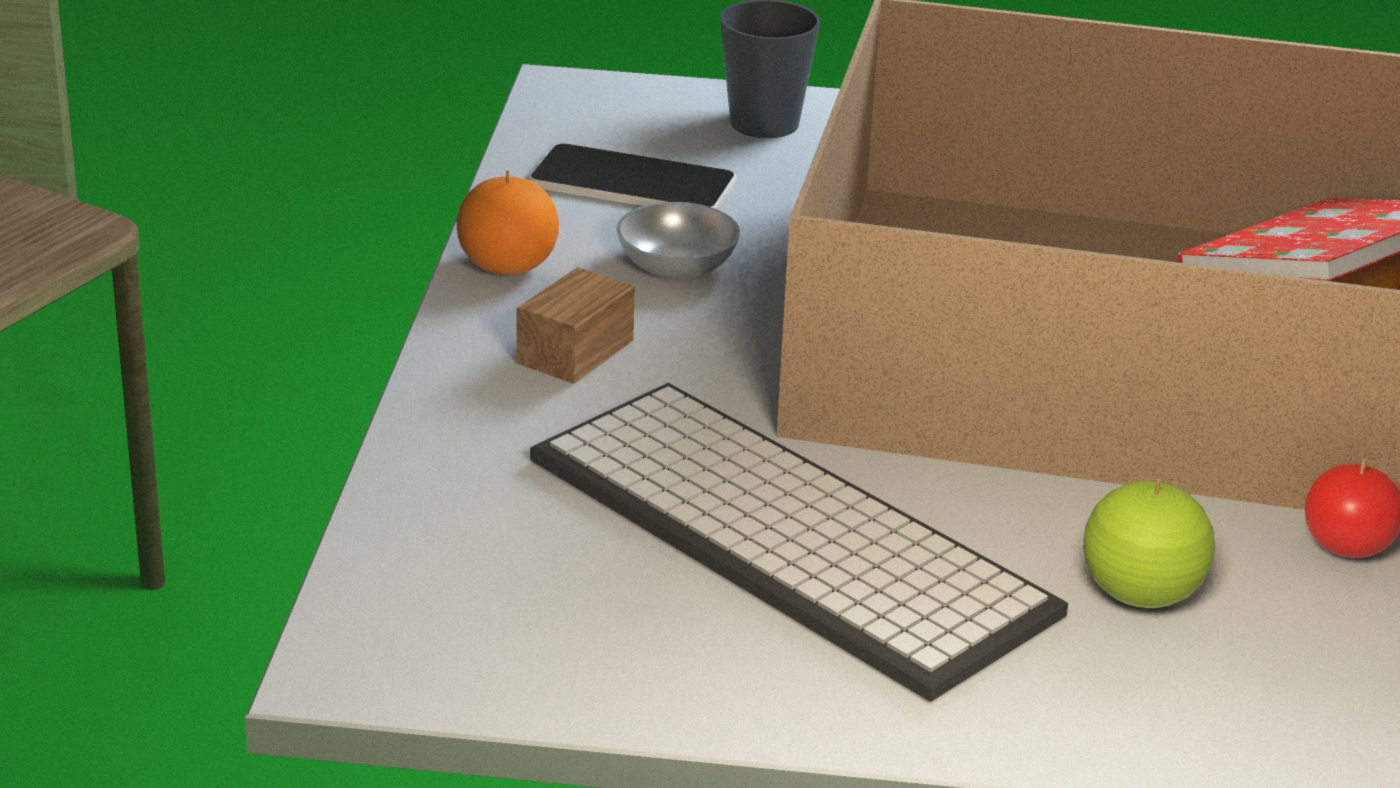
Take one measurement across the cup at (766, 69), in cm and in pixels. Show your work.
Real size ≈ 7.2 cm
Endpoints: (725, 69), (810, 69)
Size in the image = 810 − 725 = 85 px
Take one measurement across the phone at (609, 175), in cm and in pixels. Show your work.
Real size ≈ 16.1 cm
Endpoints: (538, 164), (727, 195)
Size in the image = √((727 − 538)² + (195 − 164)²) = 192 px
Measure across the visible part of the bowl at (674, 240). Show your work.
Real size ≈ 9.1 cm
Endpoints: (619, 240), (737, 240)
Size in the image = 737 − 619 = 118 px
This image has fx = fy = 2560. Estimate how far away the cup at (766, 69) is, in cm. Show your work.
Depth = focal length × real size ÷ size in the image = 2560 × 7.2 ÷ 85 = 216.8 cm
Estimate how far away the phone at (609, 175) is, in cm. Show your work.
Depth = focal length × real size ÷ size in the image = 2560 × 16.1 ÷ 192 = 214.7 cm
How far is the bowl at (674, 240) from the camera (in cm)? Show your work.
Depth = focal length × real size ÷ size in the image = 2560 × 9.1 ÷ 118 = 197.4 cm
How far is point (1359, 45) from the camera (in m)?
4.47
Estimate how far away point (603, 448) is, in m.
1.72
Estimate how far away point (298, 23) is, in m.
4.38
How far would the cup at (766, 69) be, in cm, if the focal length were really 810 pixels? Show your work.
Depth = focal length × real size ÷ size in the image = 810 × 7.2 ÷ 85 = 68.6 cm
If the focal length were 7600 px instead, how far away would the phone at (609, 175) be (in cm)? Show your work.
Depth = focal length × real size ÷ size in the image = 7600 × 16.1 ÷ 192 = 637.3 cm
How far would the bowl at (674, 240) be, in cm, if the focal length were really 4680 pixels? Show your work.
Depth = focal length × real size ÷ size in the image = 4680 × 9.1 ÷ 118 = 360.9 cm
